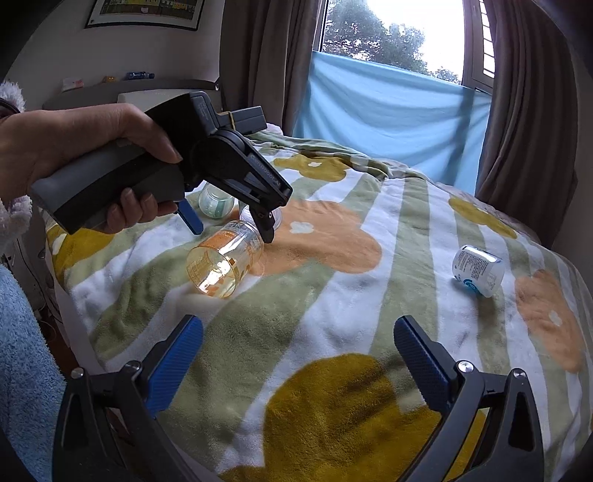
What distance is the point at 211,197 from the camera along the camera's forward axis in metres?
0.352

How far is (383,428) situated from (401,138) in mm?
1244

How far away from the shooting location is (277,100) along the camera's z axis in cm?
99.6

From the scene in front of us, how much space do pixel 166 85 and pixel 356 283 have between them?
4.220 ft

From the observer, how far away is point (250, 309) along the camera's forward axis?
21.1 centimetres

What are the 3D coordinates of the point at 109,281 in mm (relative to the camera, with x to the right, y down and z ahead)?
(-239, 36, 217)

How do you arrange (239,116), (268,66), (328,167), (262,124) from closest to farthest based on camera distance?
1. (239,116)
2. (262,124)
3. (328,167)
4. (268,66)

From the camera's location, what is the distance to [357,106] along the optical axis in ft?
3.357

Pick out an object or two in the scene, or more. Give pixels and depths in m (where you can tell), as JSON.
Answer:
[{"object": "window", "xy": [392, 33]}, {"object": "blue sheet", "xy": [389, 111], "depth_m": 0.961}]

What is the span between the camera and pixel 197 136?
13.2 cm

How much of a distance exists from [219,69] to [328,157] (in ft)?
3.436

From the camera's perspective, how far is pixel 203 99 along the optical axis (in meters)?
0.120

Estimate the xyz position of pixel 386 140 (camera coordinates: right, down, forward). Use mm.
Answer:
(477, -602, 1046)

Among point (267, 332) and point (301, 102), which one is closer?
point (267, 332)

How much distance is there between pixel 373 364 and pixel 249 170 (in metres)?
0.188

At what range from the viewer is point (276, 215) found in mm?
336

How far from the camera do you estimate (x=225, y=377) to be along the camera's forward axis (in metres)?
0.161

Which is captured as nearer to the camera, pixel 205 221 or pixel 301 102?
pixel 205 221
